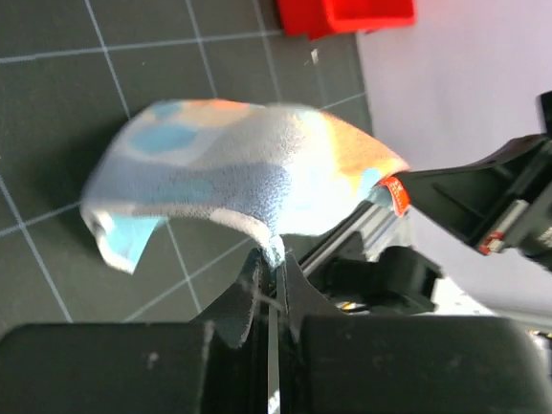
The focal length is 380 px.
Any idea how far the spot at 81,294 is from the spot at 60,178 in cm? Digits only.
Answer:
9.1
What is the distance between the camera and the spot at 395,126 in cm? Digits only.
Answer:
74.0
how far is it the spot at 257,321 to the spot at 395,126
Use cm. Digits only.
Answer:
72.4
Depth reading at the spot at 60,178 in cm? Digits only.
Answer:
28.3
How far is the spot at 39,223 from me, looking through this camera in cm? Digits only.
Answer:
27.2
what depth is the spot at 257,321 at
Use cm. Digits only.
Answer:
8.3
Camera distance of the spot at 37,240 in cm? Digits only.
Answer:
27.1
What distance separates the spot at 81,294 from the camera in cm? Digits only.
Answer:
29.4
